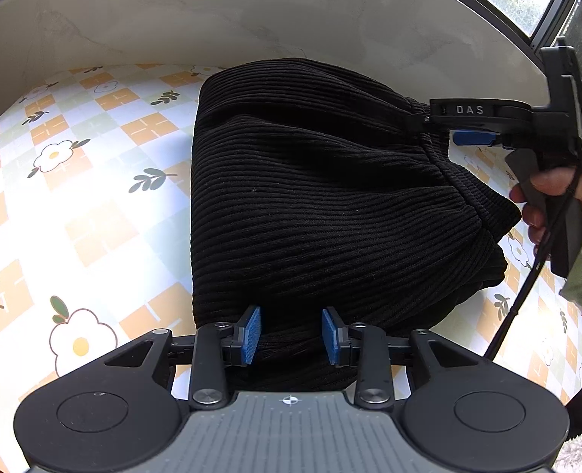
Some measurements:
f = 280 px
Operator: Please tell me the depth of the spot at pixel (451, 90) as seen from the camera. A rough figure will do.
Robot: 41 centimeters
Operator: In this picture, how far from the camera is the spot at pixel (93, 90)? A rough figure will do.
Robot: 30 centimeters
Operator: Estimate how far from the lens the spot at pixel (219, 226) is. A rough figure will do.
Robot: 14 centimeters
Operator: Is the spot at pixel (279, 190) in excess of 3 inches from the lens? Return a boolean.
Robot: true
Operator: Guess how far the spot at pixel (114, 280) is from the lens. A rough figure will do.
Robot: 17 centimeters
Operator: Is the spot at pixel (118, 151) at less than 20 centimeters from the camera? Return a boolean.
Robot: false
